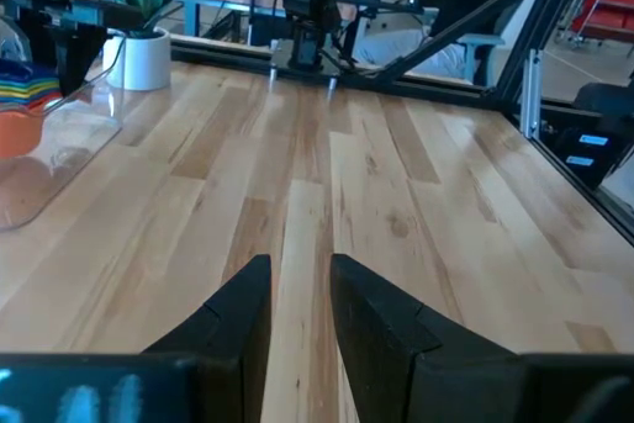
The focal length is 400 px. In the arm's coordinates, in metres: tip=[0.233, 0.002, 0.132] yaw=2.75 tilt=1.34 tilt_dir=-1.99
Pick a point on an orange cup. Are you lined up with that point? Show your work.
Orange cup: pixel (1, 135)
Spot straight below the gripper: below the image
Offset right in the image ≈ -0.238 m
Offset up in the image ≈ 0.247 m
Image right, in the arm's axes = (cos(yaw), sin(yaw)) = (cos(2.75), sin(2.75)) = (-0.924, 0.382)
Image up, in the arm's axes = (-sin(yaw), cos(yaw)) = (-0.382, -0.924)
Move = offset right × image right + offset up × image up = -0.238 × (-0.924, 0.382) + 0.247 × (-0.382, -0.924) = (0.126, -0.319) m
New position = tip + move = (0.233, 0.002) + (0.126, -0.319) = (0.359, -0.317) m
Length of the move = √(0.126² + (-0.319)²) = 0.343 m
Lined up (within 0.02 m)? 0.343 ≥ 0.02, so no
